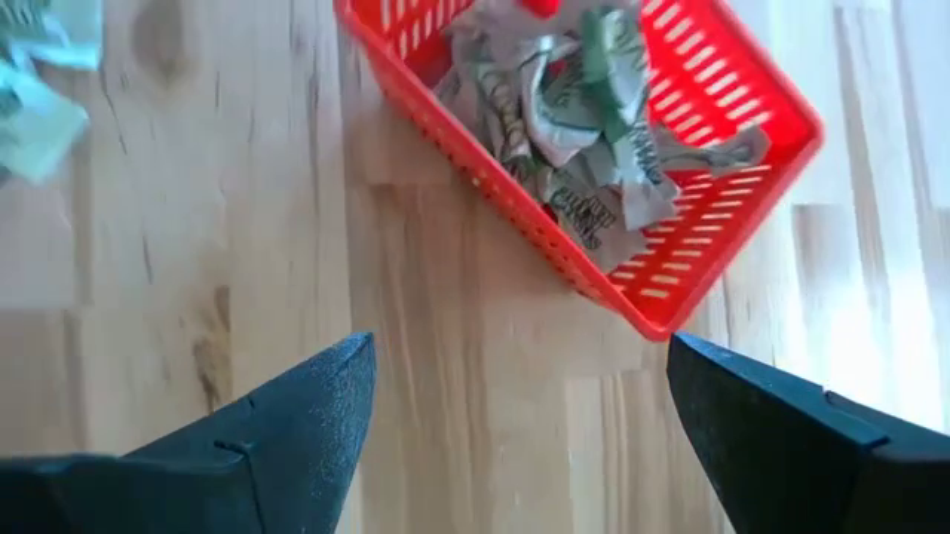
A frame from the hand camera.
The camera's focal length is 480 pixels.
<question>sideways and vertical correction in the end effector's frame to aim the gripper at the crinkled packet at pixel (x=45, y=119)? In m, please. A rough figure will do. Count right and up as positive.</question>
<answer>(-0.16, 0.05)</answer>
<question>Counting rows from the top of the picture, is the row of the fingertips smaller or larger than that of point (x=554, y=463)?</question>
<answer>smaller</answer>
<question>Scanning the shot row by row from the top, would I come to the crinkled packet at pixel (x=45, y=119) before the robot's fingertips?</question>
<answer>yes</answer>
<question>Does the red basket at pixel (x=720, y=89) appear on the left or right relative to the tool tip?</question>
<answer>right</answer>
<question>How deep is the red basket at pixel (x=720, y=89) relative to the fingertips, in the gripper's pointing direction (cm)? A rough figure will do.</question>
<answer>11</answer>
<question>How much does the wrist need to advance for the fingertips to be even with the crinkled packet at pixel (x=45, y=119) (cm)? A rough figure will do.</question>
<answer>8</answer>
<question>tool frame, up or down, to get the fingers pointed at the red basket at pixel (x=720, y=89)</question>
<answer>up</answer>
